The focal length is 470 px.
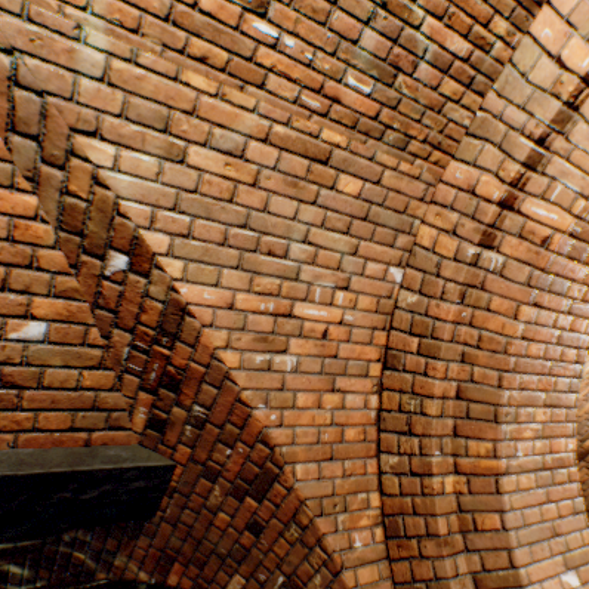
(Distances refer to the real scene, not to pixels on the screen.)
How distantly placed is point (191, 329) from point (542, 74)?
188cm

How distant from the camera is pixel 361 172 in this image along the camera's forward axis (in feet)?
7.89

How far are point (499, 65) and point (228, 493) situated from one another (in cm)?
258

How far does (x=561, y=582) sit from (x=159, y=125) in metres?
2.65

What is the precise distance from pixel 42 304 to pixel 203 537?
1.65 metres

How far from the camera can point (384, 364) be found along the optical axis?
2.72 meters

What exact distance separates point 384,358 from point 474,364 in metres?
0.59

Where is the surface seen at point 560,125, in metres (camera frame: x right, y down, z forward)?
(1.15, -0.72, 2.04)

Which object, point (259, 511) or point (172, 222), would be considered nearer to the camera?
point (172, 222)

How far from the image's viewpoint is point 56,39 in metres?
1.77

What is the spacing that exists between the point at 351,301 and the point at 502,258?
80 cm

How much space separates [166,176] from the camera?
2.05m

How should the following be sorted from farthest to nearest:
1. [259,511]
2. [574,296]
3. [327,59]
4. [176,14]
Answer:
[259,511] > [574,296] > [327,59] > [176,14]

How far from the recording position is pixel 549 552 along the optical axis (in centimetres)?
201

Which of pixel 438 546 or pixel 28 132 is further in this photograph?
pixel 438 546

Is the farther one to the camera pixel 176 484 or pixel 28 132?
pixel 176 484

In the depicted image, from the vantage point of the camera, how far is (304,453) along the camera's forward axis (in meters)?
2.38

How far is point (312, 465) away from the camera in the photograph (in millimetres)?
2386

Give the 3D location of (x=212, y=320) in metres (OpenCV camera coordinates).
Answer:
(-0.36, 0.13, 2.22)

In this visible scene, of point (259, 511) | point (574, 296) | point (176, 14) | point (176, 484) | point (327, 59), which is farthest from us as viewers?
point (176, 484)

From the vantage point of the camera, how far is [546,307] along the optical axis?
2.18 m

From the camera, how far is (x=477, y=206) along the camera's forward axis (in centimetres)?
226

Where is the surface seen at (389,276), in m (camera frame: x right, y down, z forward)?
(0.55, -0.09, 2.68)
